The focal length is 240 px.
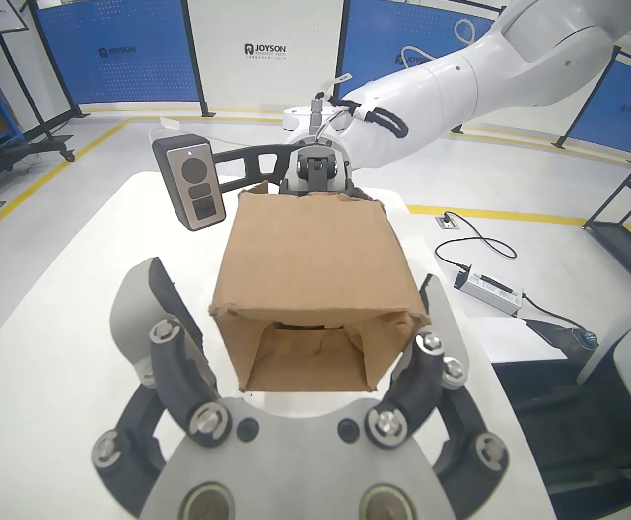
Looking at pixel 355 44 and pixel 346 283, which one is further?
pixel 355 44

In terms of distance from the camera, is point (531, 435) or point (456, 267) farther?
point (456, 267)

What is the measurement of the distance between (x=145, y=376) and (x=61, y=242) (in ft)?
5.379

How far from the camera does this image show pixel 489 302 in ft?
3.468

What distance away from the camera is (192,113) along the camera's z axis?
256.2 centimetres

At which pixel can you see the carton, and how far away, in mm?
(317, 256), 99 mm

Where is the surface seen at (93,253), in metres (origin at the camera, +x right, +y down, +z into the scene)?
(-0.313, -0.017, 0.341)

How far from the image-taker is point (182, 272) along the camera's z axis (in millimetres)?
332

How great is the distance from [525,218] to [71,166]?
11.079 feet

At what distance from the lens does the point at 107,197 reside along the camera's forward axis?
1458mm

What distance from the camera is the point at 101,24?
1901mm

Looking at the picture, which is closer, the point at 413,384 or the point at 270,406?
the point at 413,384

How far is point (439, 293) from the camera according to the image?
4.03 inches

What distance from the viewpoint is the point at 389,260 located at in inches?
3.85

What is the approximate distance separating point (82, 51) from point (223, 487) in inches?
143.86

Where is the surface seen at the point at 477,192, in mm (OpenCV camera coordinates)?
(1368, -558, 1768)

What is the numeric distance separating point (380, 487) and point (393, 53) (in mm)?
3063

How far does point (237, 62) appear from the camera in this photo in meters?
2.214
